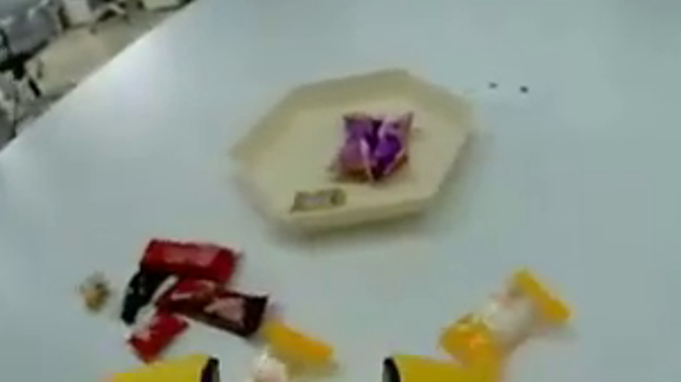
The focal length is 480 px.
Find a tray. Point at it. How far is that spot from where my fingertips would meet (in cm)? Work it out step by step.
Where the fingertips would meet: pixel (342, 332), depth ≈ 12.8 cm
Tray: pixel (286, 152), depth ≈ 45.9 cm
Forward = object depth − fingertip depth = 45.9 − 12.8 = 33.1 cm
Right of the fingertips ≈ -2.7 cm
Down from the fingertips ≈ -4.1 cm
Distance = √(forward² + right² + down²) = √(33.1² + (-2.7)² + (-4.1)²) = 33.5 cm
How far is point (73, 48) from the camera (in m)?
3.888
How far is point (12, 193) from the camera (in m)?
0.547
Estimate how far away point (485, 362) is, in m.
0.232
